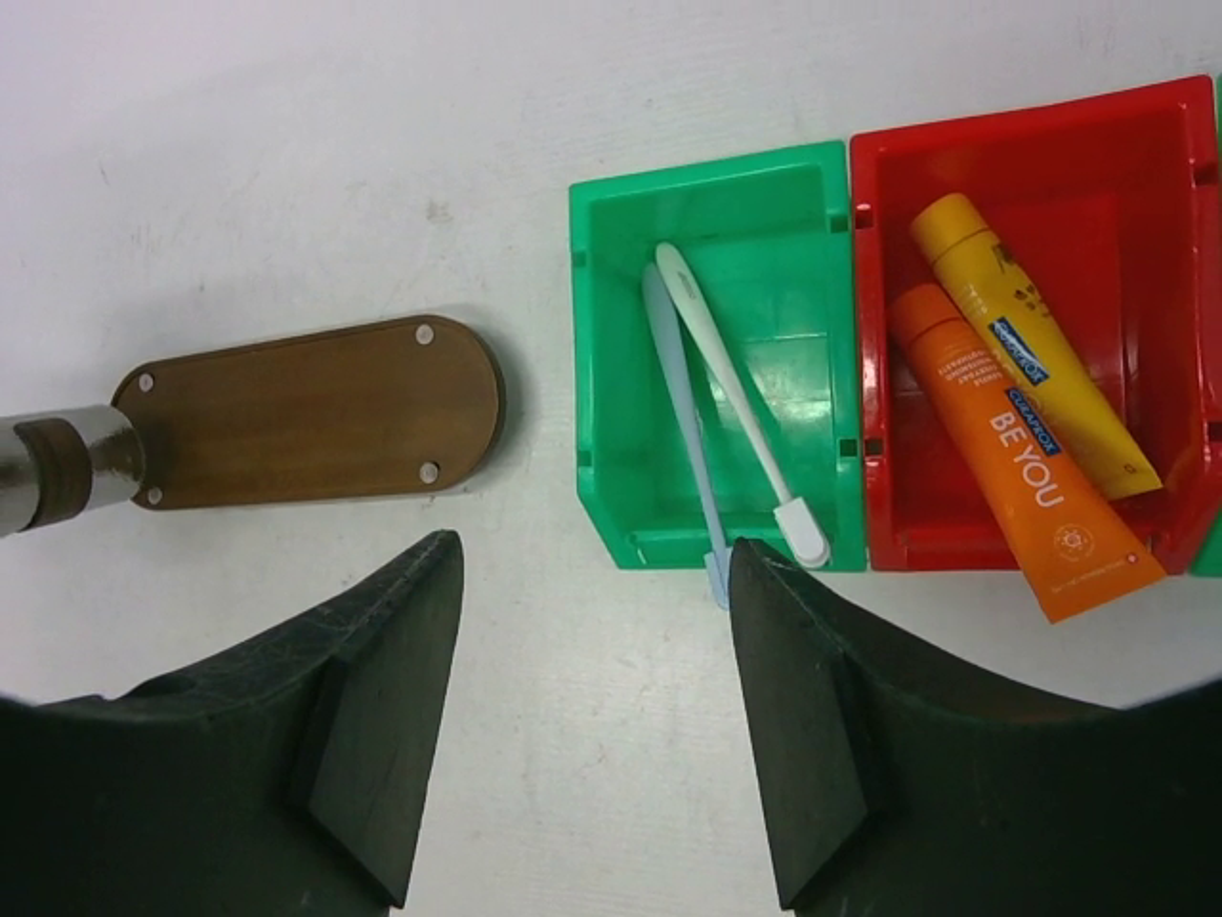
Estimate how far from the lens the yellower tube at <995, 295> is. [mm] 317 mm
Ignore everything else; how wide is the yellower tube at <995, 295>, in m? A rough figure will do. 0.03 m
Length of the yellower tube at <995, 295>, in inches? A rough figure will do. 6 in
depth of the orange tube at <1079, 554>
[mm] 283 mm
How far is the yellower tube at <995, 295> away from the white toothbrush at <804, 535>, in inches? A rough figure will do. 5 in
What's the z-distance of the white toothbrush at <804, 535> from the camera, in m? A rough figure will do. 0.31 m
